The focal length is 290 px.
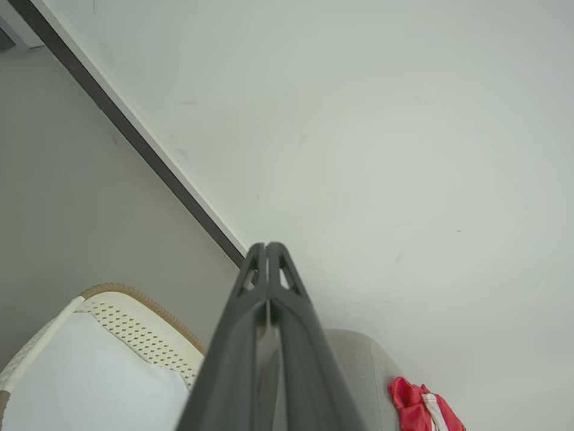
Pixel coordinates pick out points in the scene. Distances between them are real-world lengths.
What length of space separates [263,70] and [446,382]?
4.154 feet

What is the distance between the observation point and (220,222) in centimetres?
80.9

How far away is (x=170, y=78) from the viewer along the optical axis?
2.043 feet

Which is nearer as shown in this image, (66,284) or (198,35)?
(66,284)

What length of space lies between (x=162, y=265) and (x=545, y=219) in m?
0.916

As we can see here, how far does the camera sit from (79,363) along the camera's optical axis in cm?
37.1

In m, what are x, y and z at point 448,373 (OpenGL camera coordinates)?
(0.602, -0.592, -1.103)

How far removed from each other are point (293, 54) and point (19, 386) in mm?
677

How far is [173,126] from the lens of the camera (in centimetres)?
68.0

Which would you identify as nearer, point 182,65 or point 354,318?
point 182,65

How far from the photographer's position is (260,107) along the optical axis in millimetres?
646

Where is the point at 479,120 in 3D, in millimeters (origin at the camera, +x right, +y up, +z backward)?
(391, 194, -630)

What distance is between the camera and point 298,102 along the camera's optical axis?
0.635m

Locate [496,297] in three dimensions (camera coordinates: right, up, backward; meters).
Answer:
(0.609, -0.240, -0.880)

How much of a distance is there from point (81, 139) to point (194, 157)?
0.247 meters

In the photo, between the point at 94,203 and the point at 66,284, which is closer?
the point at 66,284

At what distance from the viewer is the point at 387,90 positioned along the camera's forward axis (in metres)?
0.611

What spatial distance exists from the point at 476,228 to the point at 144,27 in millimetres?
888

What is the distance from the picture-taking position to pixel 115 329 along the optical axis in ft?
1.416

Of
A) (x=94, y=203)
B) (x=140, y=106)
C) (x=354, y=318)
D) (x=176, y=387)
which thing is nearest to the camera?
(x=176, y=387)

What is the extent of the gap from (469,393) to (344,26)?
4.482 feet

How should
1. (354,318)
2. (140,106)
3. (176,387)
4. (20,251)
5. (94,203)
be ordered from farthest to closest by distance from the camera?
(354,318) → (140,106) → (94,203) → (176,387) → (20,251)

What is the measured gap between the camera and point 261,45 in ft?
1.909
